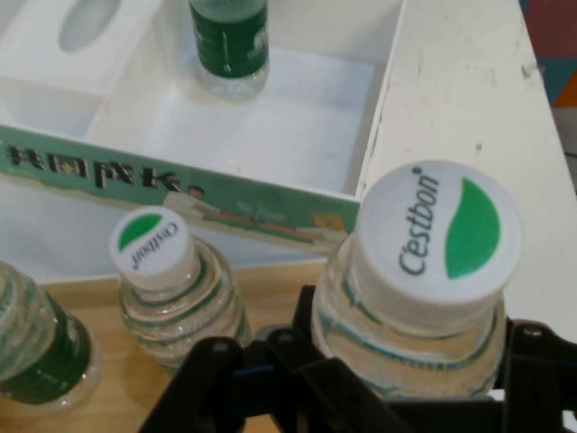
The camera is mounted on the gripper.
(1) I'm trying to figure out if the open white box near (306, 122) or the wooden tray near (265, 289) is closer to the camera. Which? Use a full sentence.
Solution: Between the open white box near (306, 122) and the wooden tray near (265, 289), the lens is nearest to the wooden tray.
(2) Check the photo: how much farther is the point at (154, 46) than the point at (32, 327)? Use a full sentence.
Solution: How much farther the point at (154, 46) is than the point at (32, 327) from the camera: 6.7 inches.
(3) Estimate depth: the point at (151, 340). Use a full sentence.
Solution: In camera coordinates, the point at (151, 340) has a depth of 10.0 inches.
(4) Depth reading at the point at (17, 165)? Use a full sentence.
Solution: From the viewpoint of this photo, the point at (17, 165) is 17.5 inches away.
(5) How far is the wooden tray near (265, 289) to the open white box near (306, 122)? Use a full sentence.
Solution: Taking depth into account, the wooden tray near (265, 289) and the open white box near (306, 122) are 6.3 inches apart.
(6) what depth is the point at (483, 64) at
Use a full sentence.
Solution: The point at (483, 64) appears at a camera distance of 20.1 inches.
(7) how far the point at (483, 64) from the point at (66, 212)
Use a full sentence.
Solution: Measured point to point, the point at (483, 64) and the point at (66, 212) are 15.5 inches apart.
(8) Camera distance of the point at (552, 179)? Use a full sentence.
Solution: The range from the camera to the point at (552, 179) is 17.8 inches.
